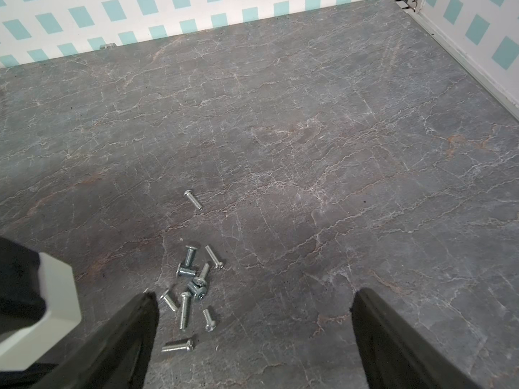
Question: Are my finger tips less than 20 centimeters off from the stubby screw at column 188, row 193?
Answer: Yep

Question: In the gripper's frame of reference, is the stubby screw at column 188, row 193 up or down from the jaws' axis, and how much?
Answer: 3.5 centimeters down

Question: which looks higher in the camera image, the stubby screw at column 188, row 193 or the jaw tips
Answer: The stubby screw at column 188, row 193

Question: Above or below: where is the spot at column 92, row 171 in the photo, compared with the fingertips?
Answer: Above

